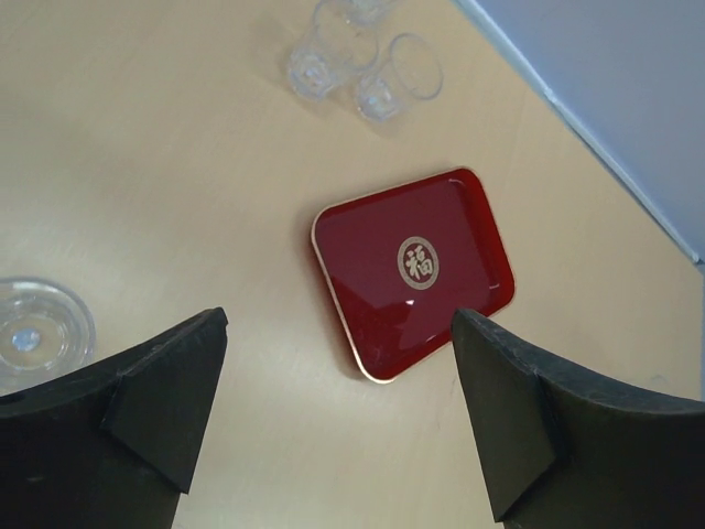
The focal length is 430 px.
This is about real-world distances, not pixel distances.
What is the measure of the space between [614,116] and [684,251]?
14.06 inches

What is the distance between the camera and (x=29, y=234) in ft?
0.895

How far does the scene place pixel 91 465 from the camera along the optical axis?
0.247 ft

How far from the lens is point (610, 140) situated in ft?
2.305

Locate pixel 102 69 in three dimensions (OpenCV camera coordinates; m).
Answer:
(-0.184, -0.146, 0.310)

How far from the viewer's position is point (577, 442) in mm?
68

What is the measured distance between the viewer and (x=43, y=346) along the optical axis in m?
0.268

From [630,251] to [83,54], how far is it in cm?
77.0

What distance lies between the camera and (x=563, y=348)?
56.4 cm

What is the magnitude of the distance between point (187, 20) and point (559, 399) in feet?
1.306

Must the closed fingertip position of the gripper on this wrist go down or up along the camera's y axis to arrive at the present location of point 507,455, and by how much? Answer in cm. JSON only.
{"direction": "down", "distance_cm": 2.7}

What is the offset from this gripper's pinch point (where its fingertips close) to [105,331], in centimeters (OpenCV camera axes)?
(-16.3, 2.4, 13.8)

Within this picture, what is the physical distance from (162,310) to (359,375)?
6.96 inches

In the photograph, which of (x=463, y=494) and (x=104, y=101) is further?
(x=463, y=494)

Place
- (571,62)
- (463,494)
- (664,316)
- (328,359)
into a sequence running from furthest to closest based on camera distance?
(664,316)
(571,62)
(463,494)
(328,359)

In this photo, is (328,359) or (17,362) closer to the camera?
(17,362)

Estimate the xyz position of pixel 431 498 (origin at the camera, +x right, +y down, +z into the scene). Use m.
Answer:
(0.073, 0.220, 0.413)

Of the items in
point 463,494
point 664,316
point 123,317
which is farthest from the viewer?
point 664,316

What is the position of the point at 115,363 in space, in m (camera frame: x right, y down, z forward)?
(-0.054, 0.021, 0.097)

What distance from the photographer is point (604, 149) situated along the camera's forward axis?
71.3 cm

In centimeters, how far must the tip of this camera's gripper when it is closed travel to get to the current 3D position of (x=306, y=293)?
22.7

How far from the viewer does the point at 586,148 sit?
2.211 ft

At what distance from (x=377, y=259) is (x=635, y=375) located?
19.77 inches

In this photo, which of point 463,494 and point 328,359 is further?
point 463,494

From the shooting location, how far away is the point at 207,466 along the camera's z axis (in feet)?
1.016

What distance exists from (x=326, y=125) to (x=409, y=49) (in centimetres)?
16.3

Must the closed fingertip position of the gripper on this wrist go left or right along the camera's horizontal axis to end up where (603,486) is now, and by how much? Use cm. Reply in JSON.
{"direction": "right", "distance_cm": 4.3}
